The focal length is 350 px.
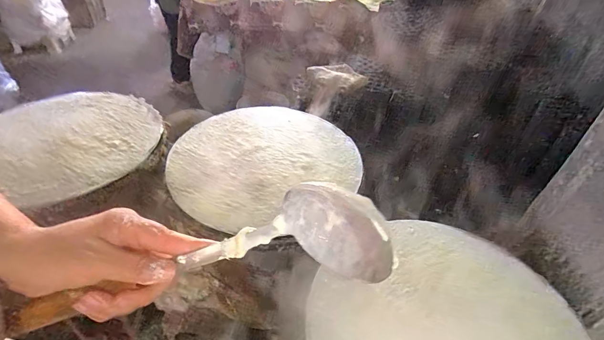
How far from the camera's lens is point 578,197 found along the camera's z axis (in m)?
0.635

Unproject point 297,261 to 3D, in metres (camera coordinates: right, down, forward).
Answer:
(-0.008, 0.155, 0.591)

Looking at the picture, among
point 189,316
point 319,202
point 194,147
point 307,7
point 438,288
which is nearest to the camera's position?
point 319,202

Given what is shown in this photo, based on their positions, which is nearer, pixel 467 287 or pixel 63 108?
pixel 467 287

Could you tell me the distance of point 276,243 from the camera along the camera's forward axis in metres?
0.598

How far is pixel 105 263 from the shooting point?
0.871 ft

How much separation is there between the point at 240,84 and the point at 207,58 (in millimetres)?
261

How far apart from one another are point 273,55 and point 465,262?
1.710 meters

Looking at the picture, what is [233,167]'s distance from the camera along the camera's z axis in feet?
2.285

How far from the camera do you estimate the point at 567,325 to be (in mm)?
497

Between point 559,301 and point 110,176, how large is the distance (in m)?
0.794

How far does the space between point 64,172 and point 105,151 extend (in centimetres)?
8.2

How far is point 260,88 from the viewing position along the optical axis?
231.2cm

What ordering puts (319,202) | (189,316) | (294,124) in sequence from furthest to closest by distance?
(189,316) → (294,124) → (319,202)

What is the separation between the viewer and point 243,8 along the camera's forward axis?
1719mm

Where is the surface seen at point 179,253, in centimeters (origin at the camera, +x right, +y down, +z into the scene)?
(-10.1, 6.9, 28.7)

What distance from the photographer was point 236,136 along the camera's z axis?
779 millimetres

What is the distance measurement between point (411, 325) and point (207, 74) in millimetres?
2208

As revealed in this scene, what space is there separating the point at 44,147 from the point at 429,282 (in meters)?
0.773

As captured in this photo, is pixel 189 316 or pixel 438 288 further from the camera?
pixel 189 316

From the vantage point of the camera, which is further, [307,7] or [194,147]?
[307,7]

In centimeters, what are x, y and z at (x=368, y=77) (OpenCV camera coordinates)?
(18.8, -26.2, 98.8)

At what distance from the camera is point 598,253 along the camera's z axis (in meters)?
0.589
